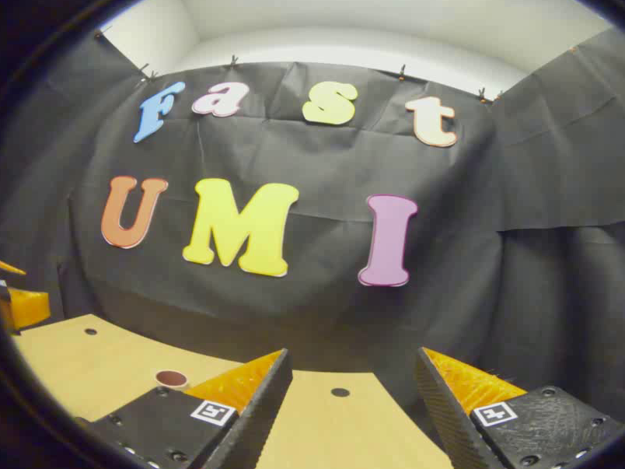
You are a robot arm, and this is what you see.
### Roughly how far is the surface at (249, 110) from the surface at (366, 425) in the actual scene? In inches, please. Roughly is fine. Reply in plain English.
Straight-line distance, the surface at (249, 110) to the surface at (366, 425): 48in.

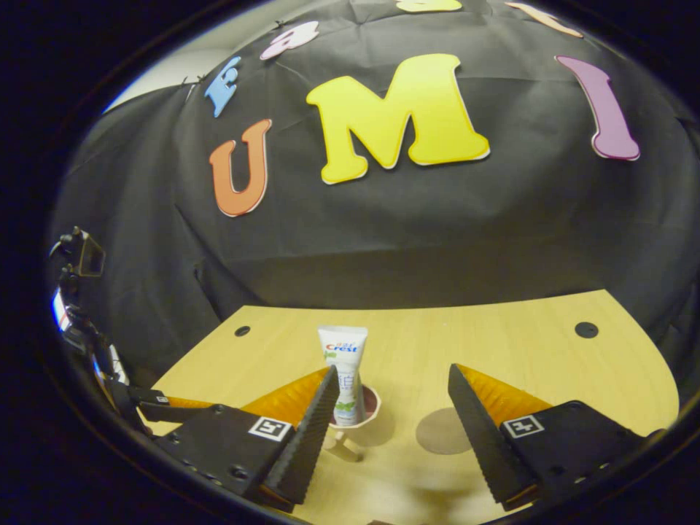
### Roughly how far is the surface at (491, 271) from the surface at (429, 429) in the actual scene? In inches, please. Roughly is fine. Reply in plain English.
Straight-line distance, the surface at (491, 271) to the surface at (429, 429): 15in.

